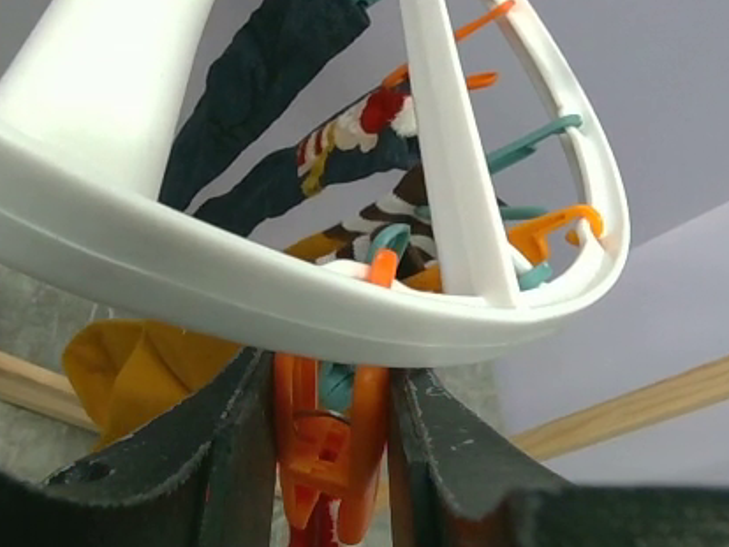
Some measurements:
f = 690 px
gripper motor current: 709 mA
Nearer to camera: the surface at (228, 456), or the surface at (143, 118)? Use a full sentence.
Checking the surface at (228, 456) against the surface at (143, 118), the one with less depth is the surface at (228, 456).

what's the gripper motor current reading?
709 mA

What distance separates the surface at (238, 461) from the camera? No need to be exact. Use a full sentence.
The picture puts the surface at (238, 461) at a depth of 86 millimeters.

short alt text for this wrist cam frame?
Gripper at a clip hanger with socks

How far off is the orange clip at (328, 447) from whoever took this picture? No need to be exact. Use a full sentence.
The z-distance from the camera to the orange clip at (328, 447) is 127 millimeters.

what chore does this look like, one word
laundry

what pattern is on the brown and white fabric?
stripes

